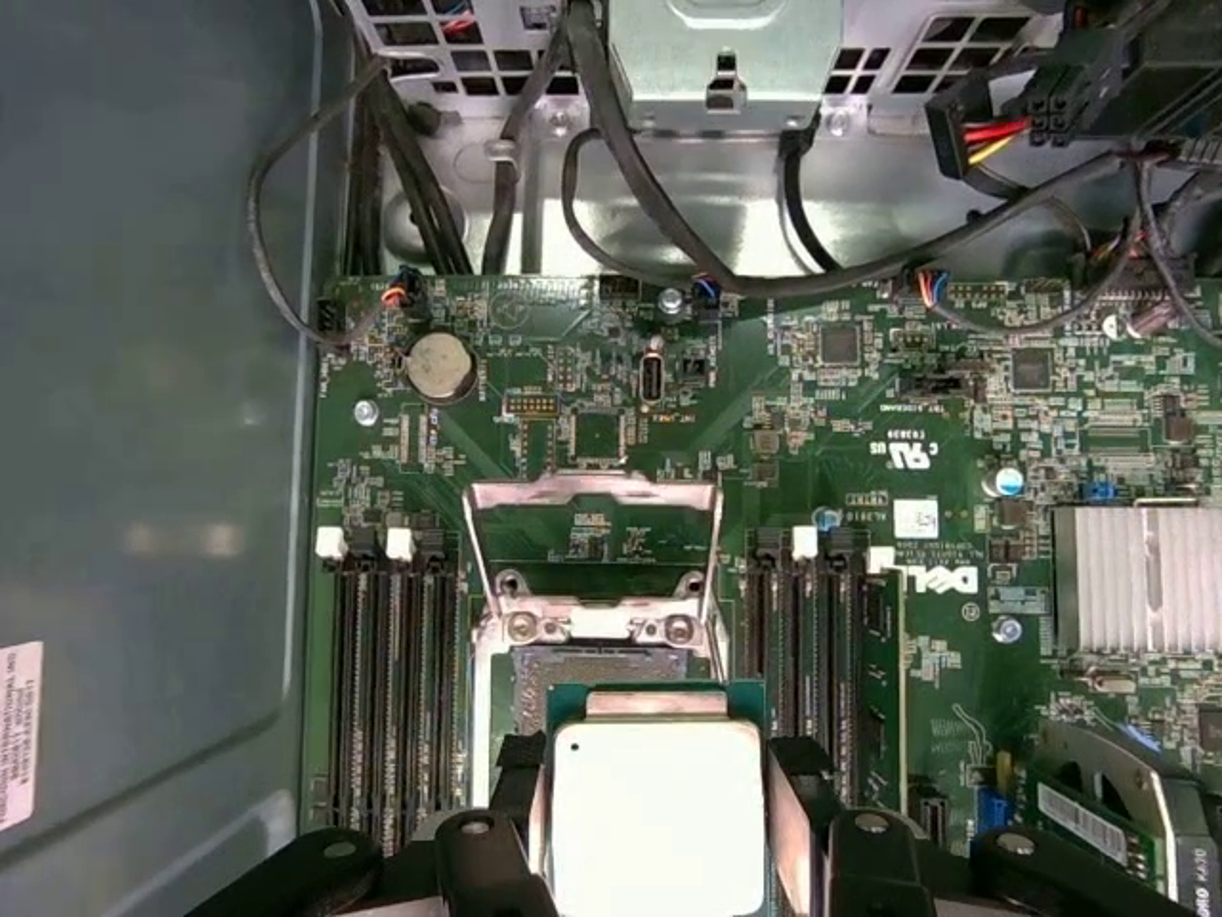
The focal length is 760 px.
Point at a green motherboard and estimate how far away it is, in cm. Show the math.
Location: (892, 457)
Opposite edges: (313, 562), (1056, 567)
Size in pixels = sqrt((1056 - 313)**2 + (567 - 562)**2) = 743 px
Real size ~ 21.9 cm
Depth = focal length * real size / size in pixels = 760 * 21.9 / 743 = 22.4 cm
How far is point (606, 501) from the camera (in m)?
0.229
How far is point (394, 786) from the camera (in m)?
0.224
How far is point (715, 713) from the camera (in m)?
0.148
